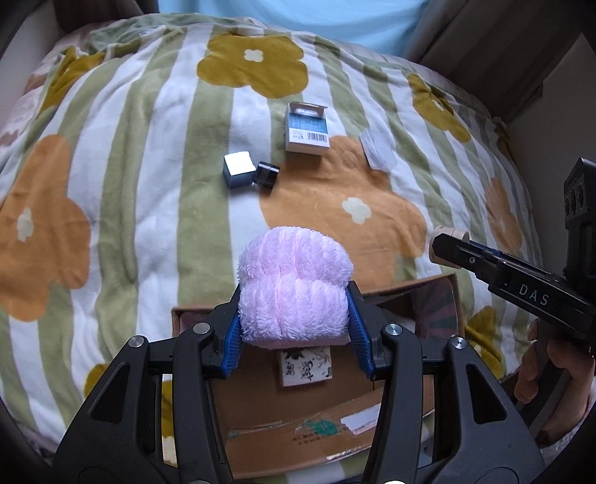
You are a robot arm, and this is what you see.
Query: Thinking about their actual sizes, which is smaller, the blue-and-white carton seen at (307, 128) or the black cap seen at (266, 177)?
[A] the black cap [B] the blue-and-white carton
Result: [A] the black cap
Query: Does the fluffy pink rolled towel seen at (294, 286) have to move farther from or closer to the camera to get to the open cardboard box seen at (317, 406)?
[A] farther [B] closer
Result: [A] farther
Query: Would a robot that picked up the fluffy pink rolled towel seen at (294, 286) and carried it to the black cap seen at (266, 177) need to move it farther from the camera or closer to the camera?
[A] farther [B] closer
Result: [A] farther
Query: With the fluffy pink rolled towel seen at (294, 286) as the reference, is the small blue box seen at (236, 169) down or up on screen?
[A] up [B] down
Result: [A] up
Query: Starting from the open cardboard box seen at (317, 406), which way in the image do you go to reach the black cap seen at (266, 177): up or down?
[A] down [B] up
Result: [B] up
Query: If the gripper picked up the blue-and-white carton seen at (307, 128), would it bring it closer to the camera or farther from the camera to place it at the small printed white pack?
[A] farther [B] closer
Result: [B] closer
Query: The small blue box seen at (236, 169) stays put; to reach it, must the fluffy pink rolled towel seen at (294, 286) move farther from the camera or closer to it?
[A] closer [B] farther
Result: [B] farther
